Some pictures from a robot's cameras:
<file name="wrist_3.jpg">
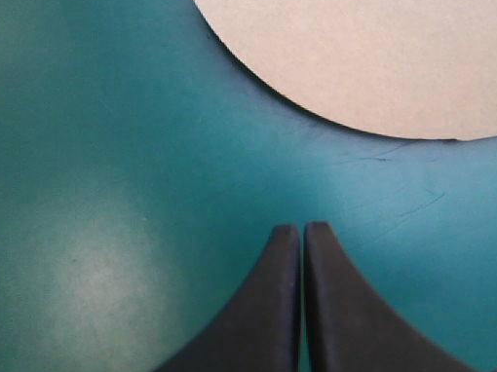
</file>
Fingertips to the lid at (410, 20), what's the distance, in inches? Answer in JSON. {"result_in": 4.3}
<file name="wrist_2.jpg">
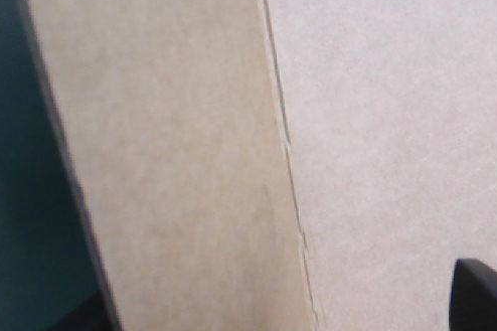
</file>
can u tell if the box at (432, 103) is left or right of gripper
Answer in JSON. {"result": "right"}
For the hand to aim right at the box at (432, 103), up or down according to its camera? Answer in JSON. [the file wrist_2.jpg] {"result": "up"}
